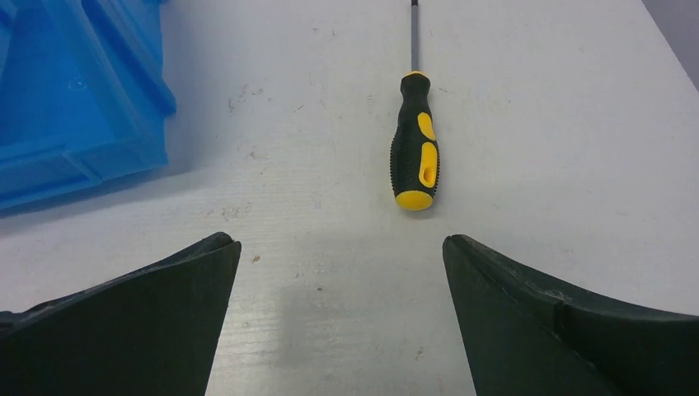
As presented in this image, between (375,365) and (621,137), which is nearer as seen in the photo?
(375,365)

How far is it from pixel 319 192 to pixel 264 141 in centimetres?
5.8

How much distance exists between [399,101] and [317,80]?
0.065 meters

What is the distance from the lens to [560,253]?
8.07 inches

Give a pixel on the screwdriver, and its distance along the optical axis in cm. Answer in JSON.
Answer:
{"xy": [415, 157], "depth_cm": 20.7}

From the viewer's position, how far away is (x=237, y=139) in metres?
0.251

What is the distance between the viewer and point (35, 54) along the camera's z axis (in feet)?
0.972

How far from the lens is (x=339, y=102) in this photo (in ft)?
0.859

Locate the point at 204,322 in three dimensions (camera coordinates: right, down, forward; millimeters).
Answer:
(-47, 41, 117)

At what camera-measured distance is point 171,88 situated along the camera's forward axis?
276mm

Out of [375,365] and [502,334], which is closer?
[502,334]

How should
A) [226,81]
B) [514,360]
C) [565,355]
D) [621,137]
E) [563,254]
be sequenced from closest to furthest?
[565,355]
[514,360]
[563,254]
[621,137]
[226,81]

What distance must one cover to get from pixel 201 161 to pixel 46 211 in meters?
0.104

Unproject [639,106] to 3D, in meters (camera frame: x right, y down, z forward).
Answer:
(0.206, -0.064, 0.249)

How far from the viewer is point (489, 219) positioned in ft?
0.711

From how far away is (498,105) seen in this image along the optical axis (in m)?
0.254

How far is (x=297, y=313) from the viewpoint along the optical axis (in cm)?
19.7

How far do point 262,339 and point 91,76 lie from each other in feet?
0.520
